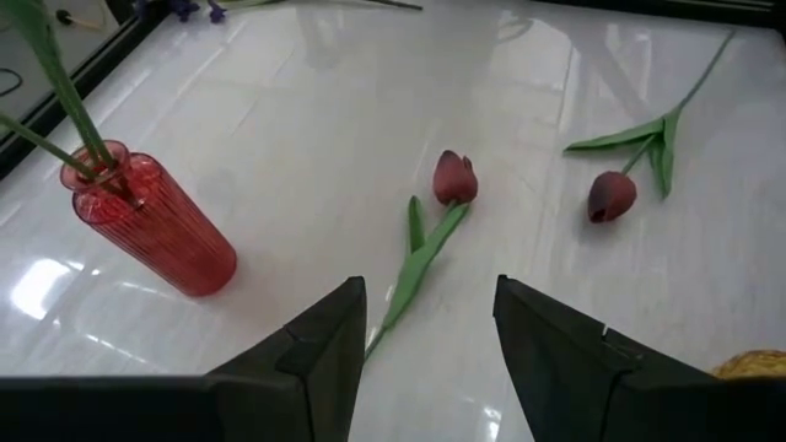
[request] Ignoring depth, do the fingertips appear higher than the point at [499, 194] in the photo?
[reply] No.
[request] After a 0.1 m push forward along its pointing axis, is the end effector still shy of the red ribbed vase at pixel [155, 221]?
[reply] yes
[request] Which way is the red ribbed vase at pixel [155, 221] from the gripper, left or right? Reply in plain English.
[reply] In this image, the red ribbed vase at pixel [155, 221] sits on the gripper's left.
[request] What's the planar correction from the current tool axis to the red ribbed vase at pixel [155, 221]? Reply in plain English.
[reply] In the gripper's own frame, pointing the fingers straight at the red ribbed vase at pixel [155, 221] calls for a shift of 0.158 m left and 0.025 m down.
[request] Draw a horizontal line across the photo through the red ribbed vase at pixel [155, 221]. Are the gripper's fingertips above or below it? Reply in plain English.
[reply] In the photo, the gripper's fingertips are below the red ribbed vase at pixel [155, 221].
